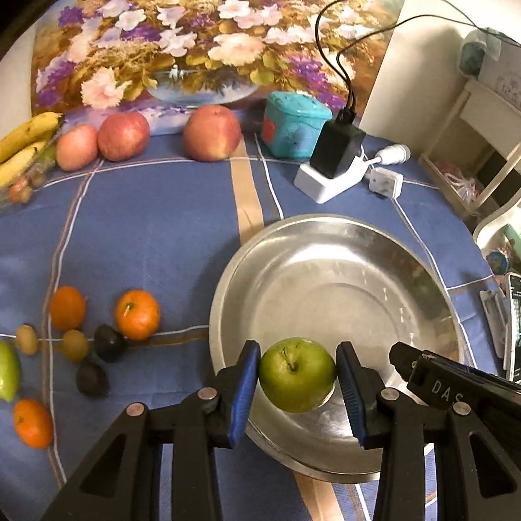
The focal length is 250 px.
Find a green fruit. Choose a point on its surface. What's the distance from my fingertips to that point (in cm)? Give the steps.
Where the fingertips would meet: at (294, 345), depth ~ 13.1 cm
Green fruit: at (298, 373), depth ~ 10.0 cm
Ahead = object depth - fingertip depth = 10.0 - 13.1 = -3.1 cm
Right of the fingertips ~ 0.2 cm
Down from the fingertips ~ 0.5 cm
Total distance = sqrt(ahead**2 + right**2 + down**2) = sqrt((-3.1)**2 + 0.2**2 + 0.5**2) = 3.1 cm
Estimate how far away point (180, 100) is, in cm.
25.8
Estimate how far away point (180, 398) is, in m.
0.146
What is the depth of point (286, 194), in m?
0.278
